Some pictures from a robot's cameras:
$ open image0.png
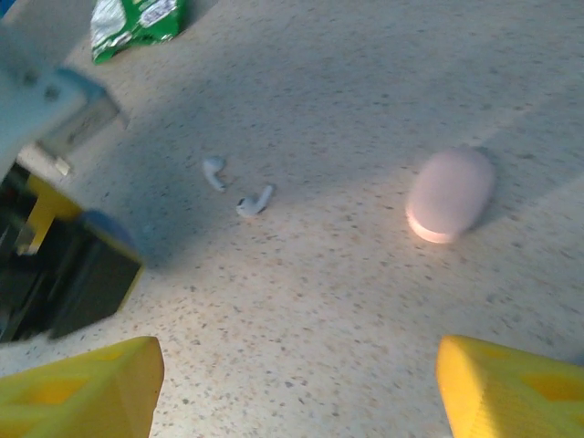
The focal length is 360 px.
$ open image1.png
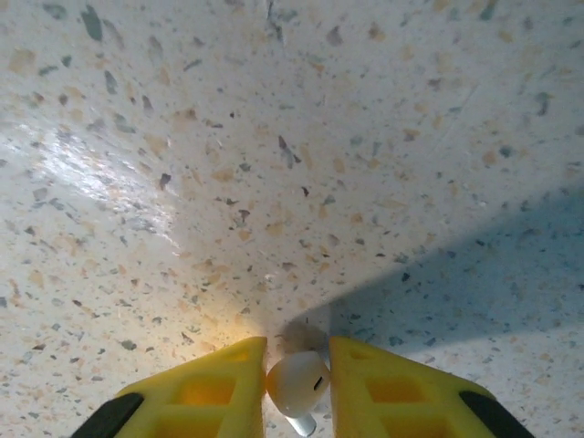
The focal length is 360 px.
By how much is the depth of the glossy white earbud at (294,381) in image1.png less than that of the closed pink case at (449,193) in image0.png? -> 12.0 centimetres
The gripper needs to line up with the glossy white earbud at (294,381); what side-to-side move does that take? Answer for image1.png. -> left 0.1 centimetres
